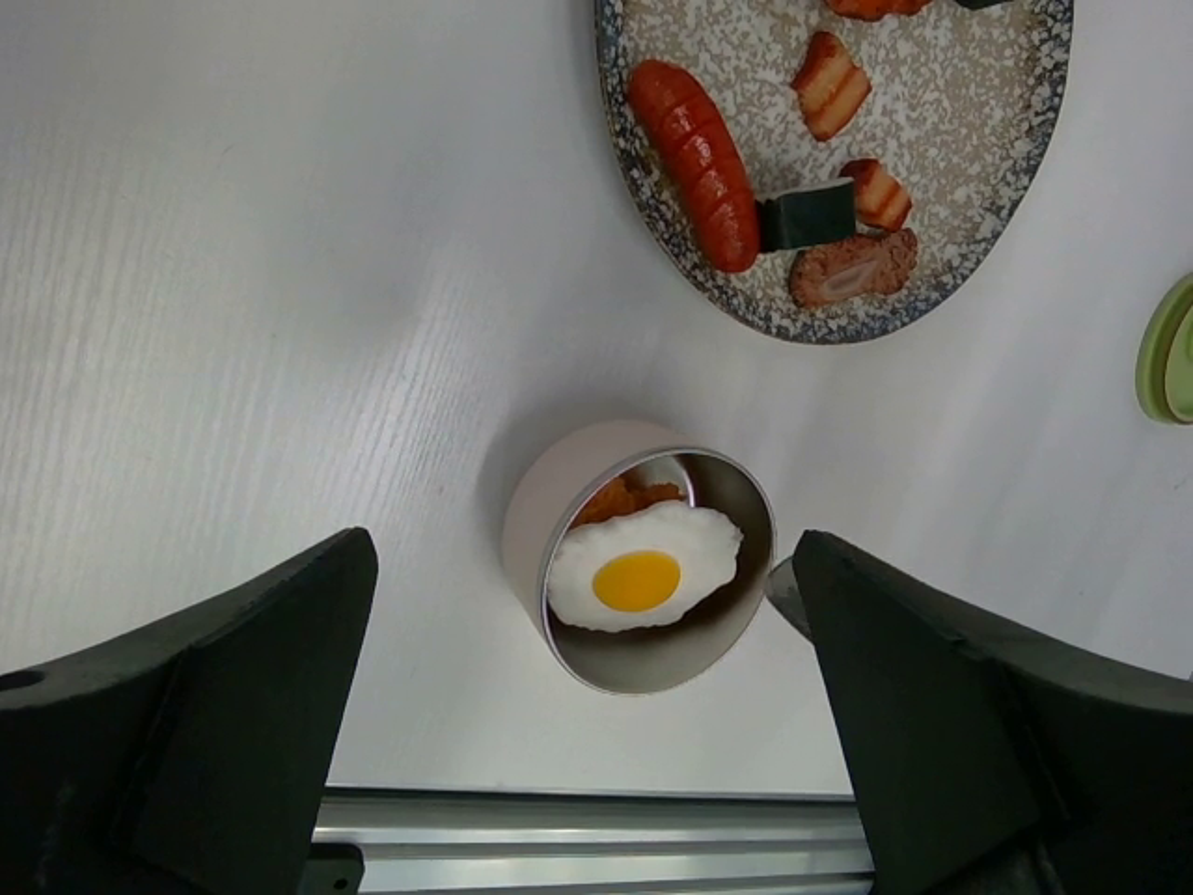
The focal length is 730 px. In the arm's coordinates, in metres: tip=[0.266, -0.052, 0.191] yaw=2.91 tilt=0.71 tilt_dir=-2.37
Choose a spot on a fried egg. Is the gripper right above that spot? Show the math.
Fried egg: at (644, 573)
Where the gripper would land: (414, 388)
Error right in the image: about 0.087 m
Error up in the image: about -0.080 m
Image right, in the arm's axes = (cos(yaw), sin(yaw)) = (cos(2.91), sin(2.91)) = (-0.973, 0.230)
Image up, in the arm's axes = (-sin(yaw), cos(yaw)) = (-0.230, -0.973)
Move = error right * image right + error up * image up = 0.087 * (-0.973, 0.230) + (-0.080) * (-0.230, -0.973) = (-0.066, 0.098) m
Target = tip + move = (0.266, -0.052) + (-0.066, 0.098) = (0.200, 0.046) m
Length of the move = sqrt((-0.066)^2 + 0.098^2) = 0.118 m
Lined up (within 0.02 m)? 0.118 >= 0.02, so no
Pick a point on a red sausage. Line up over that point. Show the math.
Red sausage: at (694, 166)
Where the gripper would land: (414, 388)
Error right in the image: about 0.111 m
Error up in the image: about 0.092 m
Image right, in the arm's axes = (cos(yaw), sin(yaw)) = (cos(2.91), sin(2.91)) = (-0.973, 0.230)
Image up, in the arm's axes = (-sin(yaw), cos(yaw)) = (-0.230, -0.973)
Move = error right * image right + error up * image up = 0.111 * (-0.973, 0.230) + 0.092 * (-0.230, -0.973) = (-0.129, -0.064) m
Target = tip + move = (0.266, -0.052) + (-0.129, -0.064) = (0.137, -0.116) m
Length of the move = sqrt((-0.129)^2 + (-0.064)^2) = 0.144 m
Lined up before moving (within 0.02 m)? 0.144 >= 0.02, so no
